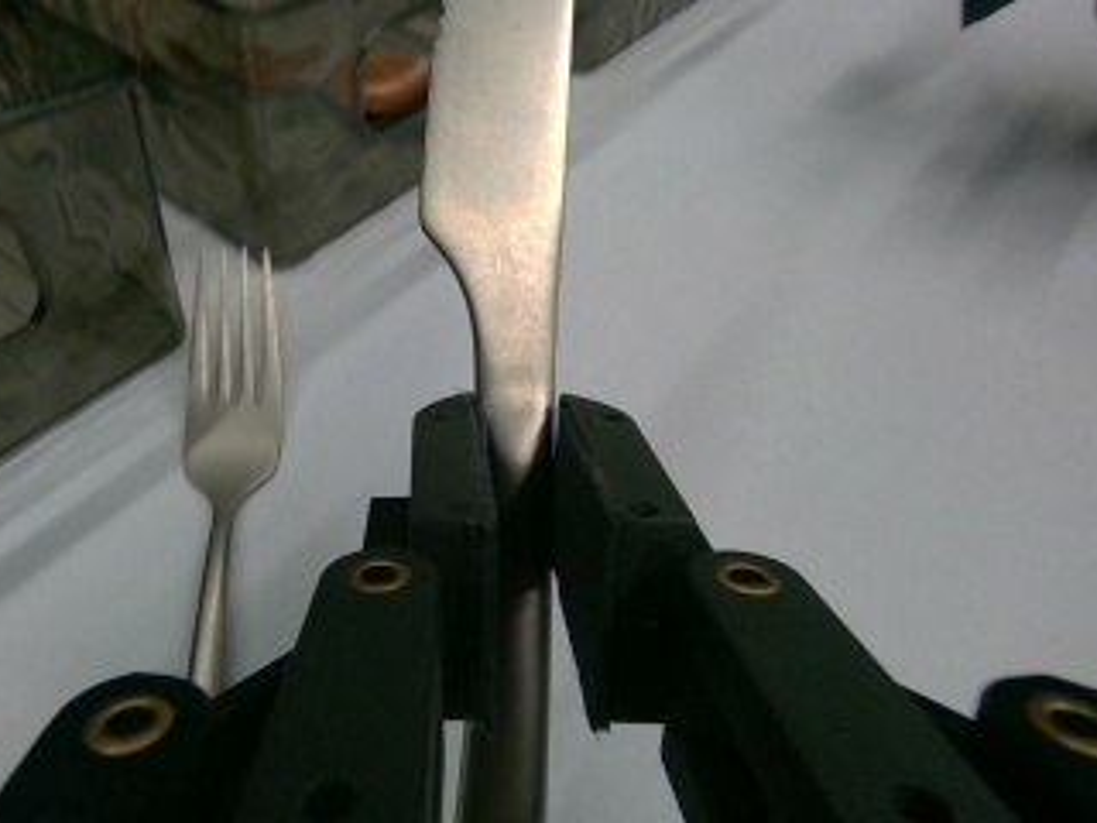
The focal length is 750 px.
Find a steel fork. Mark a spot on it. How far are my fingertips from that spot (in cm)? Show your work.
Where the fingertips would meet: at (515, 461), depth ≈ 11.4 cm
Steel fork: at (231, 402), depth ≈ 19.2 cm
Ahead = object depth - fingertip depth = 19.2 - 11.4 = 7.8 cm
Right of the fingertips ≈ -6.7 cm
Down from the fingertips ≈ -1.0 cm
Distance = √(ahead² + right² + down²) = √(7.8² + (-6.7)² + (-1.0)²) = 10.3 cm
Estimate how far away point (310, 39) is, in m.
0.182
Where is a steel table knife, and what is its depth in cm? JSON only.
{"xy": [502, 190], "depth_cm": 9.7}
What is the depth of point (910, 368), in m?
0.227
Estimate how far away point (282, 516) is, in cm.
17.6
